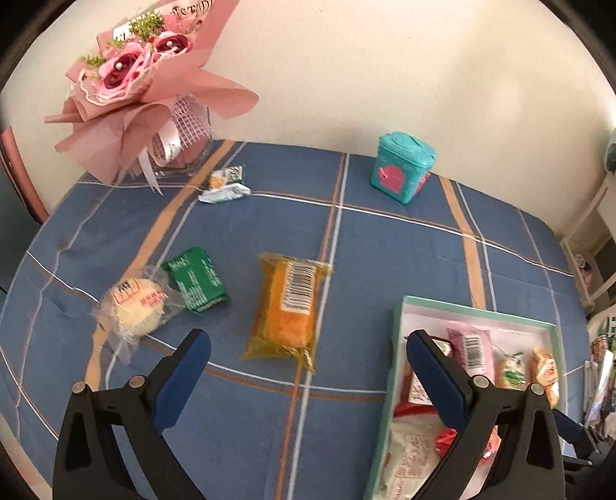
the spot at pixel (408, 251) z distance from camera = 0.280m
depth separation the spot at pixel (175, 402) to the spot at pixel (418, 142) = 0.229m
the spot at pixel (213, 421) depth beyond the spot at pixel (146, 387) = 0.105m
